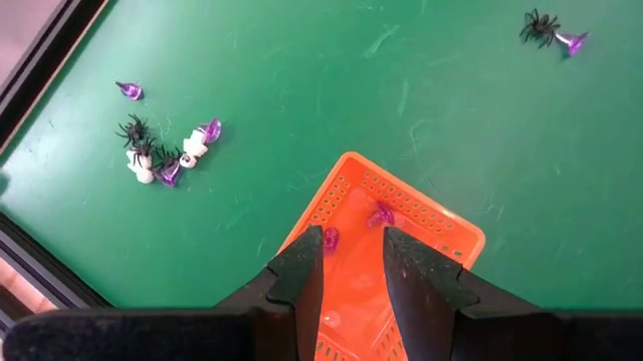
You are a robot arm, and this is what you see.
Q1. Give me the range from the camera to the point at <19, 137>. Roughly is fine. Tell me briefly.
A1. Its depth is about 34 centimeters.

Q2. Quick one: depth of the point at <510, 243>? Roughly is fine. Tell me briefly.
A2. It's roughly 26 centimeters from the lens.

Q3. How far is the point at <372, 205> from me, looking through this camera? Roughly is fine. Tell me briefly.
A3. The depth is 28 centimeters.

Q4. distance from camera to the point at <257, 120>? Roughly is fine. Tell me briefly.
A4. About 30 centimeters from the camera.

Q5. How far does the point at <86, 262> lie from the point of view of this shot? Roughly is fine. Tell me briefly.
A5. Around 31 centimeters.

Q6. What's the distance to the point at <607, 59> from the camera position? Roughly is fine. Tell me briefly.
A6. Roughly 27 centimeters.

Q7. Please report the distance between the lens and the point at <528, 104>. Roughly is fine. Tell me briefly.
A7. Roughly 27 centimeters.

